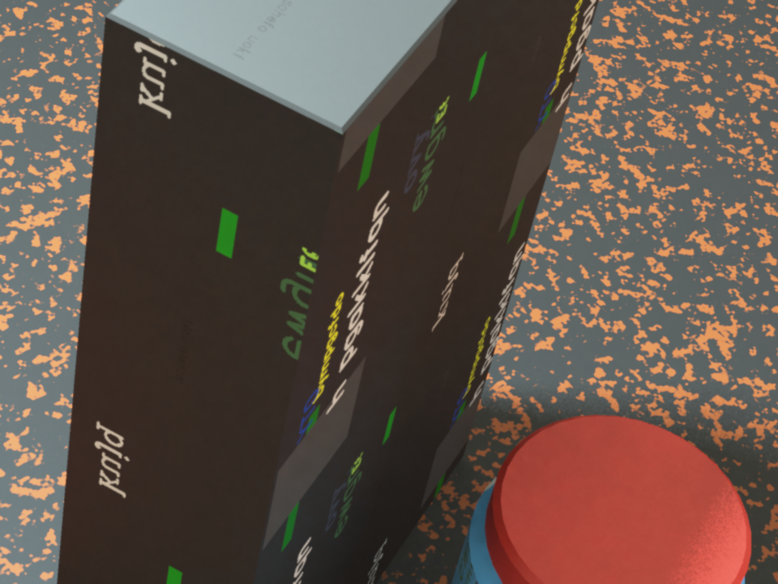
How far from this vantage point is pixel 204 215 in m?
0.494

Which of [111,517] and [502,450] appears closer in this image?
[111,517]

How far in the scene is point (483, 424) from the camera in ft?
2.609

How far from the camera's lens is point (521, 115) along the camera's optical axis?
1.993 ft

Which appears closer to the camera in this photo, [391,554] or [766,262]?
[391,554]

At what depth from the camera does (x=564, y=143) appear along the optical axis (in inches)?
35.35

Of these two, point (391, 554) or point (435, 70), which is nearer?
point (435, 70)

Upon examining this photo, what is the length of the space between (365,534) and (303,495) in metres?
0.107

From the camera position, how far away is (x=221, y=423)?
1.767ft

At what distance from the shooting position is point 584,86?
923 mm

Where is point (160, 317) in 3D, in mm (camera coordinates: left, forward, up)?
(53, 524, -6)

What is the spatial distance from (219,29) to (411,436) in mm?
233

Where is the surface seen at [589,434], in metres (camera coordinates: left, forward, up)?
(-0.057, 0.643, -0.040)

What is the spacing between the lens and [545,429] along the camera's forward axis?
64.2cm

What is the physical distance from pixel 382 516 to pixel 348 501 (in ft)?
0.195

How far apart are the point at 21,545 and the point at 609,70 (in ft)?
1.109

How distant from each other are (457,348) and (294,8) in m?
0.219

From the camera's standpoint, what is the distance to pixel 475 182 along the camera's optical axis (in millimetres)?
594

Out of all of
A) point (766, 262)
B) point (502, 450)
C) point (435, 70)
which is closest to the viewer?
point (435, 70)

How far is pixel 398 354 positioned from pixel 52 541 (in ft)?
0.597

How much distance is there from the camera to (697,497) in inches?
24.95

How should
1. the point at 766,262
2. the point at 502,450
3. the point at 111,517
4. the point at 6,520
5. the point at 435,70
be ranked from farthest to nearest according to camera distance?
1. the point at 766,262
2. the point at 502,450
3. the point at 6,520
4. the point at 111,517
5. the point at 435,70

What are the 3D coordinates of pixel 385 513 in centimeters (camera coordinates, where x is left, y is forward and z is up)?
(0.1, 69.8, -6.8)
